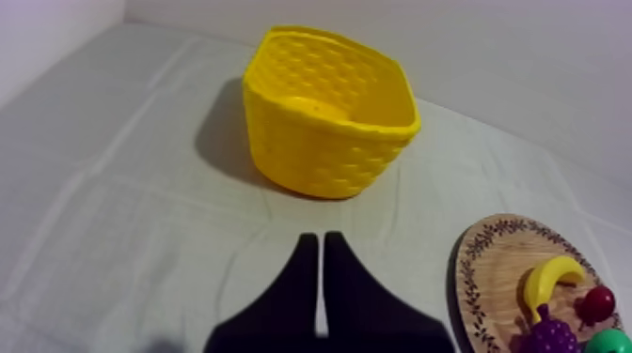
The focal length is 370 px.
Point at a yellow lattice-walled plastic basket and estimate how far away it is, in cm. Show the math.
Position in the image: (308, 144)
Edge pixels: (243, 81), (401, 149)
Apparent size = √((401 − 243)² + (149 − 81)²) = 172 px
Real size ≈ 17.4 cm
Depth = focal length × real size ÷ apparent size = 370 × 17.4 ÷ 172 = 37.4 cm
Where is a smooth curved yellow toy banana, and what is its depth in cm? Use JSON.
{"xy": [560, 268], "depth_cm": 38.9}
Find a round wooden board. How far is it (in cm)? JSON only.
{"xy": [508, 241], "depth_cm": 43.9}
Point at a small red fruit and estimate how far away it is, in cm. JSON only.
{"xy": [597, 304], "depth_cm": 35.2}
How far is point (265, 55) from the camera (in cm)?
45.6
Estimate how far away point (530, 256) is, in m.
0.43
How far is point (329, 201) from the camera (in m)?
0.43
